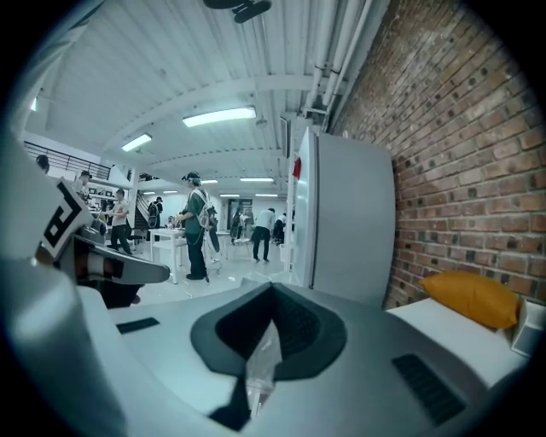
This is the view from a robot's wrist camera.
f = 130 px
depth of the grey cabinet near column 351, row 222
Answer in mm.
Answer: 584 millimetres
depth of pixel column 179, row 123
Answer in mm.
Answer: 1850 millimetres
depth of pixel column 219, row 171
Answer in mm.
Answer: 3793 millimetres
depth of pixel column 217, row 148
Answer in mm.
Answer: 2959 millimetres
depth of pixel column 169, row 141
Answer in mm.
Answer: 2328 millimetres
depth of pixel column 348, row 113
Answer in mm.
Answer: 1133 millimetres
